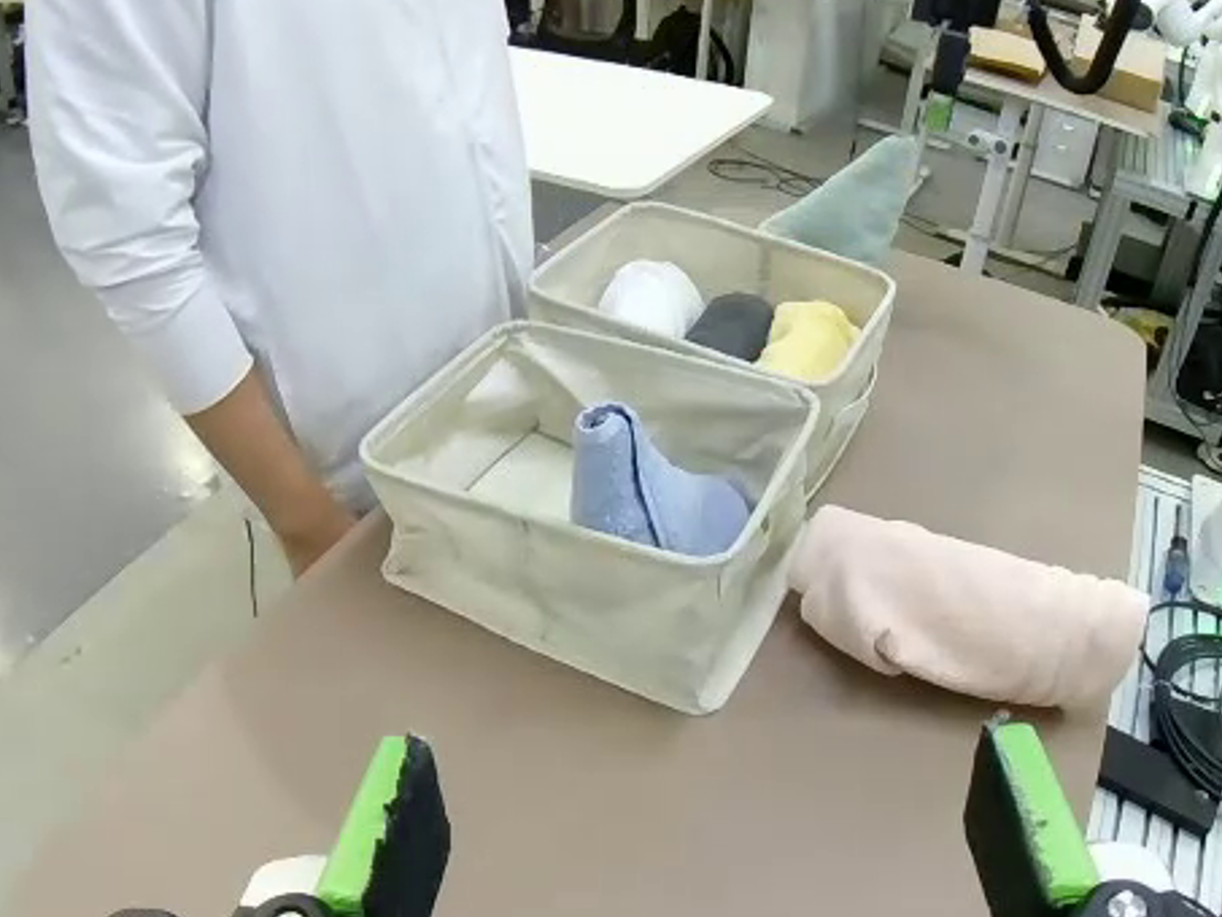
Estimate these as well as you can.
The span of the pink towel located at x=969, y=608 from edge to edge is 10 cm.
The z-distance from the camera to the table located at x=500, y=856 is 56 cm.
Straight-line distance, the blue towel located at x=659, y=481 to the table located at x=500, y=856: 26 cm.
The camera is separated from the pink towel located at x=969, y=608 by 64 cm.
